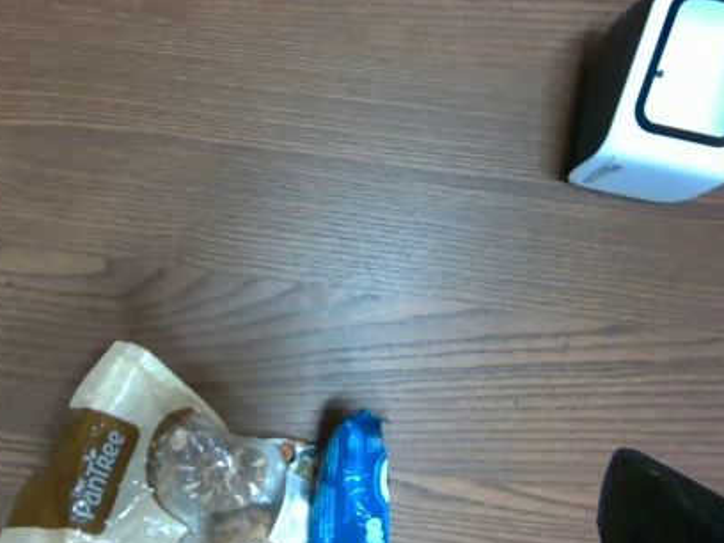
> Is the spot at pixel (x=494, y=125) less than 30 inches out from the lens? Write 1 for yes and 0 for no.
1
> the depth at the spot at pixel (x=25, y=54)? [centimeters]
37.3 centimeters
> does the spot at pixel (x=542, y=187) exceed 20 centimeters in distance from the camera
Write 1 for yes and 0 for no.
1
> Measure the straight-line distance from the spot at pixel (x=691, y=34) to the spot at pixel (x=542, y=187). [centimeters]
12.3 centimeters
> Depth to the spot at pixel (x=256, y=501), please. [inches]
13.8 inches
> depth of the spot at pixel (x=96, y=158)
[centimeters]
37.8 centimeters
